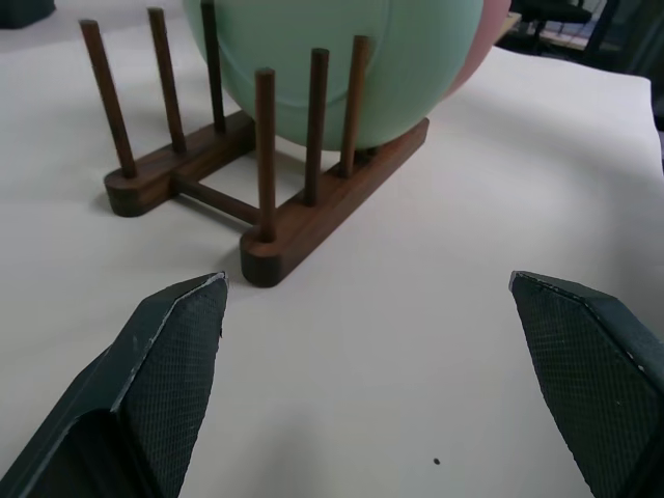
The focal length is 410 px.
**How much larger is the depth of the surface at (319, 157) than that of the surface at (268, 435)? [centimeters] Answer in a sentence.**
Relative to the camera, the surface at (319, 157) is deeper than the surface at (268, 435) by 6.6 cm.

**how far away is the surface at (146, 216) from the camera in this shot
[centimeters] Answer in a sentence.**
The camera depth at the surface at (146, 216) is 23.4 cm.

**Tell me the distance between the camera and the surface at (163, 478). [centimeters] Answer in a sentence.**
Along the camera's viewing axis, the surface at (163, 478) is 6.6 cm out.

**Estimate how far from the lens the surface at (363, 64) is. [centimeters] Answer in a sentence.**
Measured from the camera, the surface at (363, 64) is 20.9 cm away.

**Checking: how far is the surface at (627, 450) from my camera right now? [centimeters] Answer in a sentence.**
Seen from the camera, the surface at (627, 450) lies at a depth of 6.3 cm.

**If I'm looking through this camera, how far away is the surface at (158, 230)? [centimeters] Answer in a sentence.**
The z-distance from the camera to the surface at (158, 230) is 22.5 cm.

**Measure how far the surface at (268, 435) and the surface at (146, 216) are from each other. [centimeters] Answer in a sentence.**
The vector from the surface at (268, 435) to the surface at (146, 216) has a length of 15.0 cm.

